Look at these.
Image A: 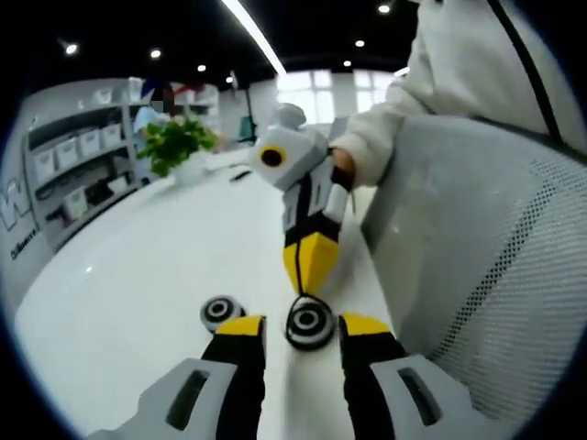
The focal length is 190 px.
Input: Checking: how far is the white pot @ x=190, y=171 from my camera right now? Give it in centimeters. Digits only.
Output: 70.5
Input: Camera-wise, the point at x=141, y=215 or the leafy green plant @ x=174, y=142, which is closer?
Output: point at x=141, y=215
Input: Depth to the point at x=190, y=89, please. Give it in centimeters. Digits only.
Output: 264.5
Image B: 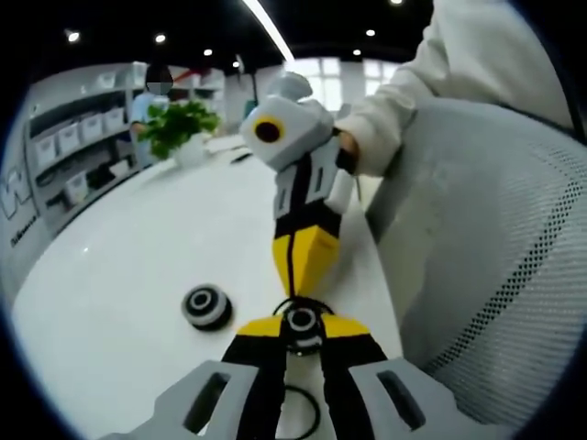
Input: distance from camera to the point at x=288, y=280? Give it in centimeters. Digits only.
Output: 13.4
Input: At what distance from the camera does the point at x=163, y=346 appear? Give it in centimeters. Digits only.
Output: 11.3
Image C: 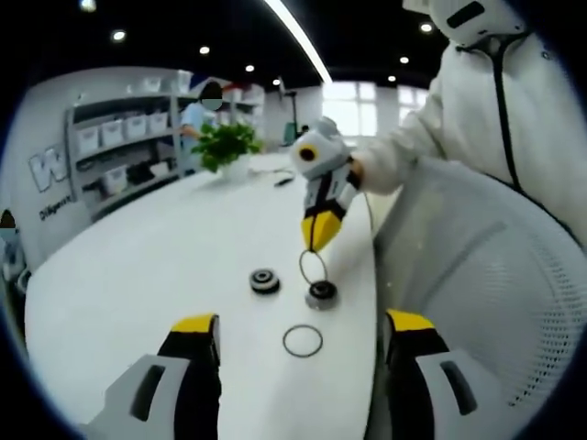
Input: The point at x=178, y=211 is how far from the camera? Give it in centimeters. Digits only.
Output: 58.3
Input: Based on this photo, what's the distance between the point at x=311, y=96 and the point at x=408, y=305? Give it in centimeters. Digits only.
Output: 524.3
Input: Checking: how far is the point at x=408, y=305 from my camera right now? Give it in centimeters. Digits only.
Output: 19.7
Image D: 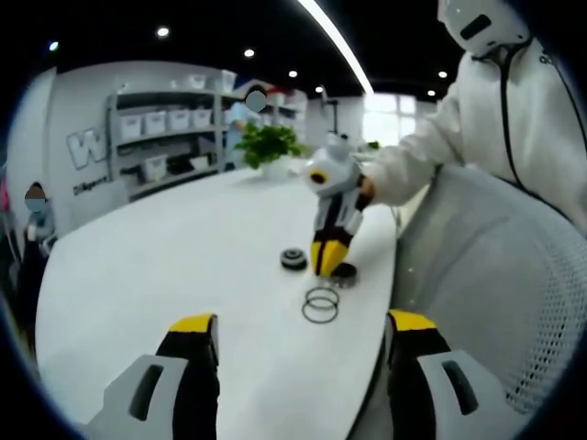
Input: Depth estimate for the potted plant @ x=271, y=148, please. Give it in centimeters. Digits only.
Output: 87.8
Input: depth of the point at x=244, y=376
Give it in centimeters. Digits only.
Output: 13.9
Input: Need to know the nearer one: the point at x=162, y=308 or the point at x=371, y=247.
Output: point at x=162, y=308
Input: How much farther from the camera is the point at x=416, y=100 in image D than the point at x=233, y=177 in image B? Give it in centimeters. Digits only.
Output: 298.2
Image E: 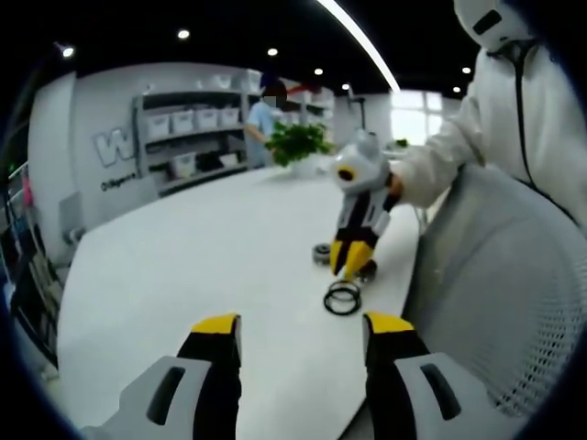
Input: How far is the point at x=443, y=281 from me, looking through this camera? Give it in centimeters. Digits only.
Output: 19.5
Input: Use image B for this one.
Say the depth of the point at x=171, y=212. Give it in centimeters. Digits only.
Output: 33.4
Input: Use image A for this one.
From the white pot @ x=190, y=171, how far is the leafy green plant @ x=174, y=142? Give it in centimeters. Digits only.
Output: 14.7
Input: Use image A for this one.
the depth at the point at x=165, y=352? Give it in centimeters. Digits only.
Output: 12.6
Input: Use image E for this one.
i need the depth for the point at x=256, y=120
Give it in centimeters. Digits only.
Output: 175.2
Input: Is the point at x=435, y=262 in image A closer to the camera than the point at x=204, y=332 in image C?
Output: no
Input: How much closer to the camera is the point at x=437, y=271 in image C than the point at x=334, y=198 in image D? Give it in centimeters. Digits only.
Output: 13.0
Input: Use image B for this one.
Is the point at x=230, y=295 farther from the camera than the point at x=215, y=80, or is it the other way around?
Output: point at x=215, y=80
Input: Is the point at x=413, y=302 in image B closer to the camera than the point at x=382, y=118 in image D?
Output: yes
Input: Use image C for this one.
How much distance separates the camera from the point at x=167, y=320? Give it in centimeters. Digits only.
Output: 20.2
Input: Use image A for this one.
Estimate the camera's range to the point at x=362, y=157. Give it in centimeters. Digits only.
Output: 23.9
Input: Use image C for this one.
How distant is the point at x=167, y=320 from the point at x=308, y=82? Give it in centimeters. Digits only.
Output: 542.7
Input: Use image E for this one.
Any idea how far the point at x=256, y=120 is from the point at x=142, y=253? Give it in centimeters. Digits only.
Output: 178.4
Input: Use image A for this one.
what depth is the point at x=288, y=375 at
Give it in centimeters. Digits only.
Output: 11.7
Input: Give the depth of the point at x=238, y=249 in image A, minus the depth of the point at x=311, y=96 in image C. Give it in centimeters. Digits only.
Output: -394.2
